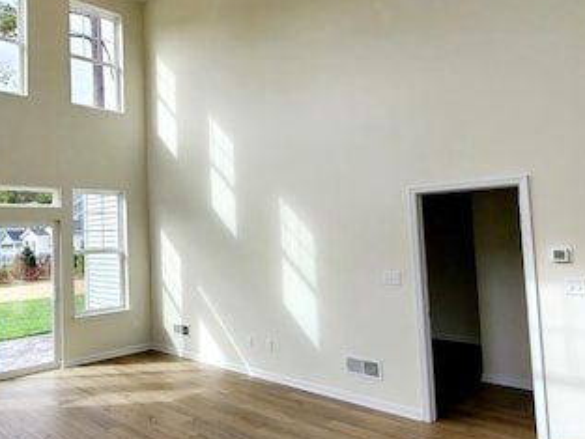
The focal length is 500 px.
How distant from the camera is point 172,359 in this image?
6387 millimetres

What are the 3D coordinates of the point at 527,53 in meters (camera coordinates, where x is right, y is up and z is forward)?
(1.68, 1.24, 4.13)

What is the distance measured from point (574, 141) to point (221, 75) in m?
3.65

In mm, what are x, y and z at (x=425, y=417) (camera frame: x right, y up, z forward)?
(1051, -1651, 4566)

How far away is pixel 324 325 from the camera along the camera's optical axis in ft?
16.9

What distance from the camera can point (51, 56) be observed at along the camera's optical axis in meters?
5.84

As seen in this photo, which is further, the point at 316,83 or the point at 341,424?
the point at 316,83

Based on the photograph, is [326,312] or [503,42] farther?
[326,312]

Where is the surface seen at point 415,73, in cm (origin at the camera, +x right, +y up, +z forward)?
(101, 126, 460)

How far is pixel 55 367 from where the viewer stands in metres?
5.76

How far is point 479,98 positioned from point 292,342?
2.89 metres

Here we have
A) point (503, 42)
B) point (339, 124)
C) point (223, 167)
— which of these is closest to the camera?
point (503, 42)

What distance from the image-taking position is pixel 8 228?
17.8ft

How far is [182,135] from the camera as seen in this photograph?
6.47 m

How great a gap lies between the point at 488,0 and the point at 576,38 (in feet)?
2.30

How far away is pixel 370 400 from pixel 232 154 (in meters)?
2.99

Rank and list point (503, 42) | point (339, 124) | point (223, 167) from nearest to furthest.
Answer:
point (503, 42)
point (339, 124)
point (223, 167)

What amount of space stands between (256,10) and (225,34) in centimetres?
53

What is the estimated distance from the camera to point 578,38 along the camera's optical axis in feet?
12.9

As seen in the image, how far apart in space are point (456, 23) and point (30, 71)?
463 centimetres

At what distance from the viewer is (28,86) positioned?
5582 mm

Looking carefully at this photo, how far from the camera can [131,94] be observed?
6.82 meters
